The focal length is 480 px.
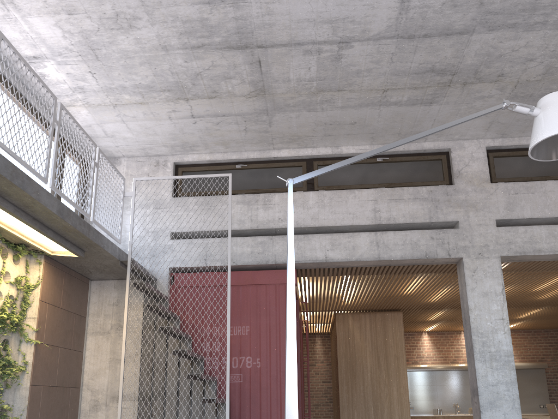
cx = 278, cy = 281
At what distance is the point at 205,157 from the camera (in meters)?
7.58

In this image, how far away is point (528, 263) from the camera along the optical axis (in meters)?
7.27

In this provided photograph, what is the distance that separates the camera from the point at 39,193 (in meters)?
4.41

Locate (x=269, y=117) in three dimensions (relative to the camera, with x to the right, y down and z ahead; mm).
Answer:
(-133, -2290, 6679)

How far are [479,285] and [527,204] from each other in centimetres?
144

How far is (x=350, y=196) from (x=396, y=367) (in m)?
4.69

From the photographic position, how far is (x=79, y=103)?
20.7 feet

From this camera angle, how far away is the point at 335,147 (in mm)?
7465

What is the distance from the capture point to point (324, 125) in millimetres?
6895

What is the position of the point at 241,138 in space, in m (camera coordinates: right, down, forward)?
(-0.56, -2.15, 7.21)

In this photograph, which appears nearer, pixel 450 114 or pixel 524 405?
pixel 450 114

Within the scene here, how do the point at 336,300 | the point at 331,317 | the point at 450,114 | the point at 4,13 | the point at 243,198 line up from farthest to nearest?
the point at 331,317
the point at 336,300
the point at 243,198
the point at 450,114
the point at 4,13

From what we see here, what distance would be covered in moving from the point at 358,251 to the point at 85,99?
4.24 meters

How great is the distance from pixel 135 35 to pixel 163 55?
378mm

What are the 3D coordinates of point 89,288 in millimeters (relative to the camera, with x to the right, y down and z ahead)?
(-2835, 109, 7133)

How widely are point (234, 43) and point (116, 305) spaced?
3977mm

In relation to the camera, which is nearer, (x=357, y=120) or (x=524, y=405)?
(x=357, y=120)

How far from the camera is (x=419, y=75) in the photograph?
586 centimetres

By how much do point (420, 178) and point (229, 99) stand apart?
10.2 feet

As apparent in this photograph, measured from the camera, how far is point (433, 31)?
5161 mm

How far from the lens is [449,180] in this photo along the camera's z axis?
728 cm

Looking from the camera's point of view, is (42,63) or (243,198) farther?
(243,198)

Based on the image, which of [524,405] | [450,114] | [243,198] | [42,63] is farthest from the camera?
[524,405]
